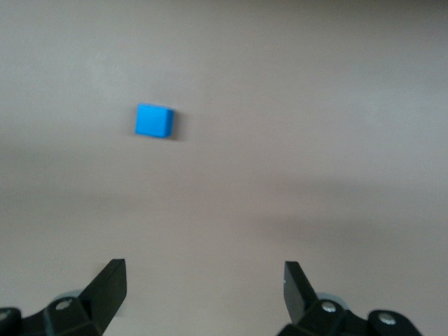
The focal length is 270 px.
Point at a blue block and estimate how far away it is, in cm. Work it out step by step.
Position in the image: (155, 119)
Edge pixels: (136, 118), (172, 123)
Size in pixels = sqrt((172 - 136)**2 + (123 - 118)**2) = 36 px
True size ~ 5.7 cm
Distance = focal length * true size / size in pixels = 270 * 5.7 / 36 = 42.8 cm
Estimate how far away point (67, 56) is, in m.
0.46
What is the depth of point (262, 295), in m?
0.53
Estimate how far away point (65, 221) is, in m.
0.52
